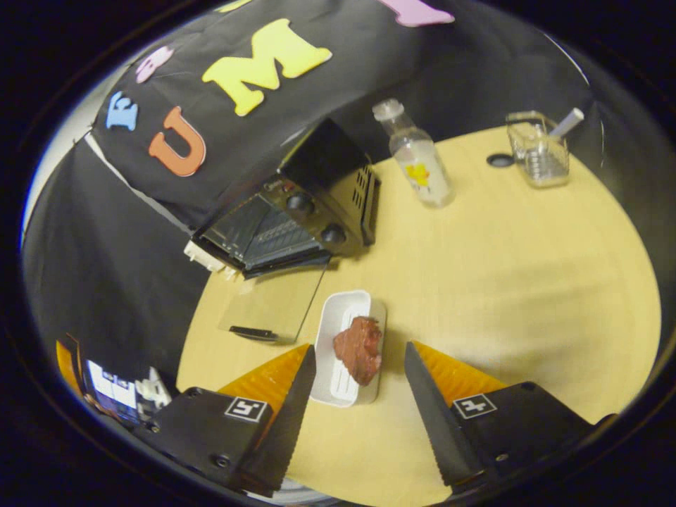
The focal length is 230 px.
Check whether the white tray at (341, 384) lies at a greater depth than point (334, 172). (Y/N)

N

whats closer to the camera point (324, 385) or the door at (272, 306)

point (324, 385)

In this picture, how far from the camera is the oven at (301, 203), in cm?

27.6 cm

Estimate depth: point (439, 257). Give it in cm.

27.4 cm

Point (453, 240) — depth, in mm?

276 mm

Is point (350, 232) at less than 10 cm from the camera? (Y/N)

N

